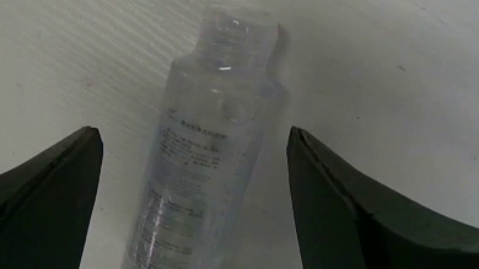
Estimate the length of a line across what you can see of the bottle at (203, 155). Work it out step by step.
Actual size ≈ 3.9 cm
Endpoints: (154, 142), (252, 169)
Size in the image = √((252 - 154)² + (169 - 142)²) = 102 px
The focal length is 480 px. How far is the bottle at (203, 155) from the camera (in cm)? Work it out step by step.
Distance = focal length · actual size / size in the image = 480 · 3.9 / 102 = 18.4 cm
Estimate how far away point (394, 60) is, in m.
0.189
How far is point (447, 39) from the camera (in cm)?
18.4
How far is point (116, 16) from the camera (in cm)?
20.3
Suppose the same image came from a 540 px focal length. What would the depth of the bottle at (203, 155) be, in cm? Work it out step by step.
Distance = focal length · actual size / size in the image = 540 · 3.9 / 102 = 20.6 cm
